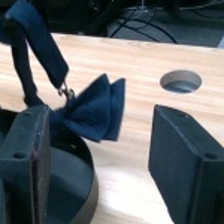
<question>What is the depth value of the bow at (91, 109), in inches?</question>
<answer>It's roughly 9.6 in from the lens.</answer>
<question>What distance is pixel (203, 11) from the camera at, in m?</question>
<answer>Depth: 1.911 m.</answer>
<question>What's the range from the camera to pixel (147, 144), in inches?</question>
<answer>Approximately 13.6 in.</answer>
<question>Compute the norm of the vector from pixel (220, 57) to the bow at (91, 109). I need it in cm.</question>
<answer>Looks like 26.7 cm.</answer>
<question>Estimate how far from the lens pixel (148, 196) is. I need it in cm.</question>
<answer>It's 29.8 cm away.</answer>
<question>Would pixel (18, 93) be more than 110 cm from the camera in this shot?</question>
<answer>No</answer>
